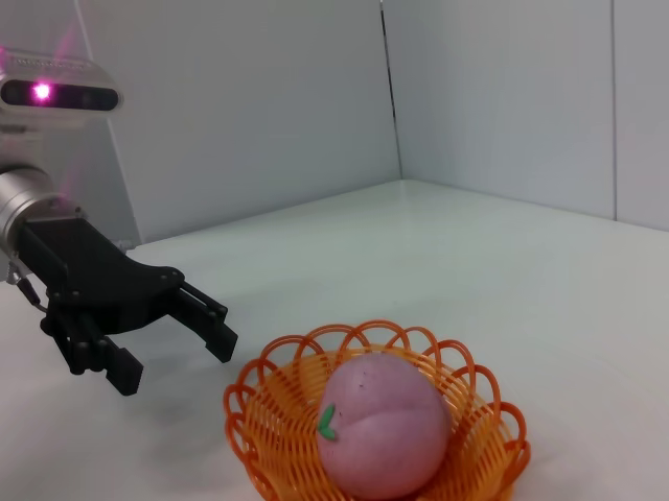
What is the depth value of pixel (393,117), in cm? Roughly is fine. 94 centimeters
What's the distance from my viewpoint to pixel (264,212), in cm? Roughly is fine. 89 centimeters
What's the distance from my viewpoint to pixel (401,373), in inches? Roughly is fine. 11 inches
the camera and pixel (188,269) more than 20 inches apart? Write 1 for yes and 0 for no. 1
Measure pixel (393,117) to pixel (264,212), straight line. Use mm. 238 millimeters
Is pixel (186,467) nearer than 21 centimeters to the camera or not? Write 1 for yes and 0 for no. 0
